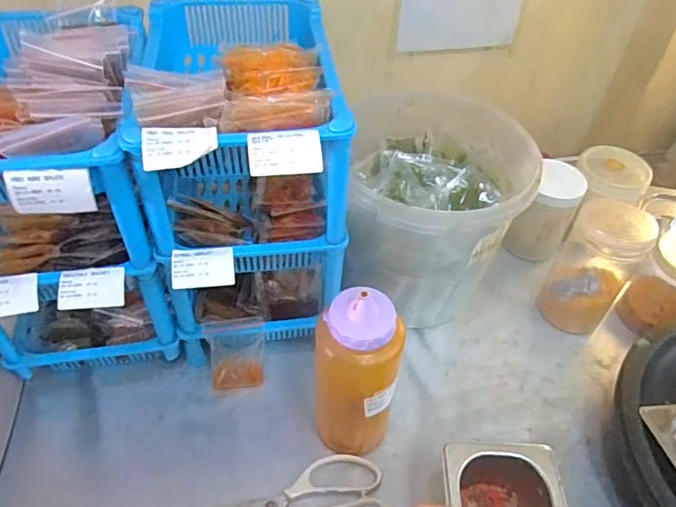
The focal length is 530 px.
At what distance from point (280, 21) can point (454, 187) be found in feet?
0.979

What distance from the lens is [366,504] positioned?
558 mm

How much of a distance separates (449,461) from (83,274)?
0.405 m

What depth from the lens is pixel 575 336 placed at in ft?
2.414

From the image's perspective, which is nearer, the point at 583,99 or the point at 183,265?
the point at 183,265

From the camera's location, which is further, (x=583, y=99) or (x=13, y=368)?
(x=583, y=99)

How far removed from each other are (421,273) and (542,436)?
239 millimetres

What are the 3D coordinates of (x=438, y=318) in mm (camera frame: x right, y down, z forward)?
(137, 90, 725)

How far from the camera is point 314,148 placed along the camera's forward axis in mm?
443

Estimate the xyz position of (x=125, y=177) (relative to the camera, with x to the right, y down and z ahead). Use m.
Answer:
(-0.184, -0.066, 0.459)

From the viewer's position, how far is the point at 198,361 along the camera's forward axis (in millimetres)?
682

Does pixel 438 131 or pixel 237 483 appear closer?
pixel 237 483

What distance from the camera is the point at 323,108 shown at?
1.465 ft

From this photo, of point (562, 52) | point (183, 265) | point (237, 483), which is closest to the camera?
point (183, 265)

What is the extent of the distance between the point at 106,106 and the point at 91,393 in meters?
0.361

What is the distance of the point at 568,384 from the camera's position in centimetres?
68.2

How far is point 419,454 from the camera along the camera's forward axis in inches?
24.21

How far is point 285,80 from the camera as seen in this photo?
1.648 feet

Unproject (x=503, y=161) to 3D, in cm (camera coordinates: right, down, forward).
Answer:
(21.4, -11.9, 68.0)

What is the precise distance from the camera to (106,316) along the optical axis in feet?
2.127

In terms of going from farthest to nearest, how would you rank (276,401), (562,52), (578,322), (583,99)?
(583,99)
(562,52)
(578,322)
(276,401)

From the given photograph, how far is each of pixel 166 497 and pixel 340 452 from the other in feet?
0.629

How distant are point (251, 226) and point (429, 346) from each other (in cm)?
28.6
